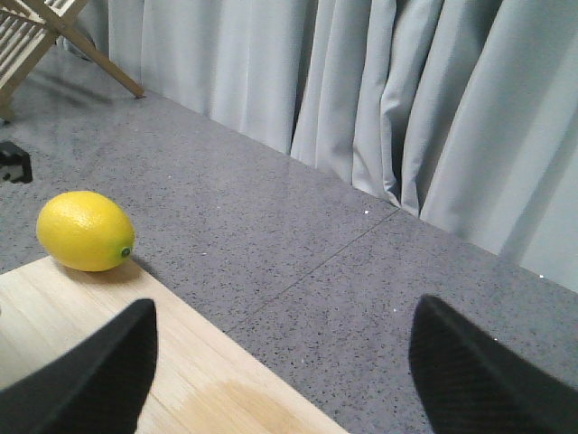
Would the gripper still be short of the lemon after advancing 40 cm in the direction it points?
no
Side of the lemon with respect to the end effector: left or right?
left
